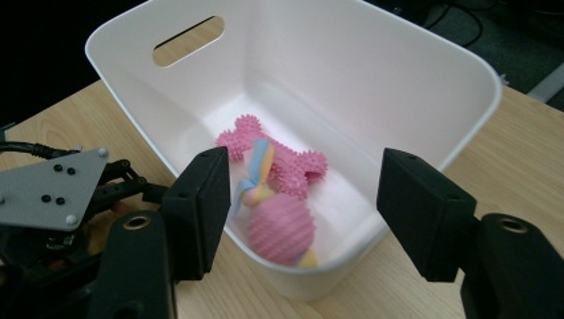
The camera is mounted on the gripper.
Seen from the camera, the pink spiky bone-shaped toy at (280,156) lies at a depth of 285mm.
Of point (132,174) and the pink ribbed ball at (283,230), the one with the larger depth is point (132,174).
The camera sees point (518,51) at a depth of 1309mm.
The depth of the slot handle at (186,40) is 464mm.
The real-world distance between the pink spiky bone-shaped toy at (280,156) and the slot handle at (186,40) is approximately 301mm.
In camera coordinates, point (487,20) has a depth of 1449mm.
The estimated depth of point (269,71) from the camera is 360mm.
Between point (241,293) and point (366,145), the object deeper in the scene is point (366,145).
